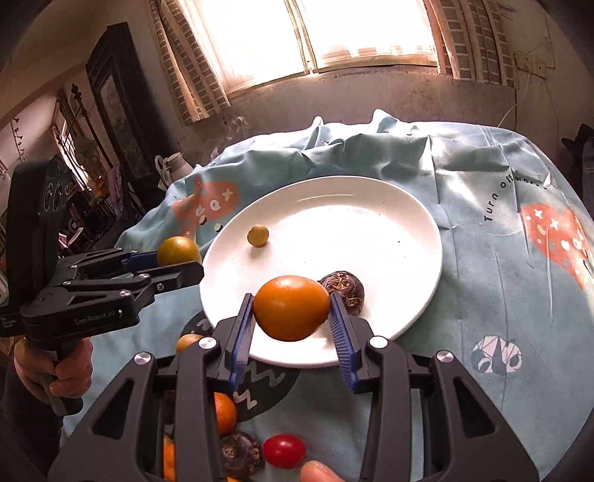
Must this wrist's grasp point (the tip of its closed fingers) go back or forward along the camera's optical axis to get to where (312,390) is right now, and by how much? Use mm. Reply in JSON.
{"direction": "forward", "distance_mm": 21}

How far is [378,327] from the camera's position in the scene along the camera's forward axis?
15.7 centimetres

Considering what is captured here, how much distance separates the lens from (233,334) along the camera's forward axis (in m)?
0.082

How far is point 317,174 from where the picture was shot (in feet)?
1.143

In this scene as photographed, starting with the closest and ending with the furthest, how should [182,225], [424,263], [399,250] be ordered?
[424,263] → [399,250] → [182,225]

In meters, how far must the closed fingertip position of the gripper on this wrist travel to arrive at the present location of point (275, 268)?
0.129

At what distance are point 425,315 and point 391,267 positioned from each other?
0.062 m

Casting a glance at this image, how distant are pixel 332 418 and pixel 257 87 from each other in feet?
3.951

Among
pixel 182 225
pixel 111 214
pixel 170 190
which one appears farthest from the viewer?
pixel 111 214

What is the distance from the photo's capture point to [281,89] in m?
0.906

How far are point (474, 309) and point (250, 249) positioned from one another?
261 millimetres

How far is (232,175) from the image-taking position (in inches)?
14.79

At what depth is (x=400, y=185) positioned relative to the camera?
0.291m

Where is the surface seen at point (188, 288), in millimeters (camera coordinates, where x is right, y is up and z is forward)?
(-142, -62, 278)

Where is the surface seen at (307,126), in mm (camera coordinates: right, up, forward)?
(64, 563, 1007)

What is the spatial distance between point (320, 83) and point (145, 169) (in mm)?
1315

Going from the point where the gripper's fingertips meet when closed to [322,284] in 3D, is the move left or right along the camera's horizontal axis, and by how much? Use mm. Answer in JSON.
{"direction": "right", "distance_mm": 23}

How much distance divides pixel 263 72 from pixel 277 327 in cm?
114.9

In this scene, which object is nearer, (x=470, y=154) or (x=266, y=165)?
(x=470, y=154)

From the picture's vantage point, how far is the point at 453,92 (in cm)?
61.0

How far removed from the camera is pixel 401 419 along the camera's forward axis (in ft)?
0.131

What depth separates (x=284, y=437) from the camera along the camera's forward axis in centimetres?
11.9

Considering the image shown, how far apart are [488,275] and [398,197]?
140 mm

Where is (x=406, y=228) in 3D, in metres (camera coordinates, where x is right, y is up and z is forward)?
(0.124, 0.015, 0.231)

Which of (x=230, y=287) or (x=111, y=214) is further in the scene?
(x=111, y=214)

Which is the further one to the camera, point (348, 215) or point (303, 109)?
point (303, 109)

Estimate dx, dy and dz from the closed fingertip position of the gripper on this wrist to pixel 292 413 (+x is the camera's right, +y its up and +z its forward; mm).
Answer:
(-3, -96, 11)
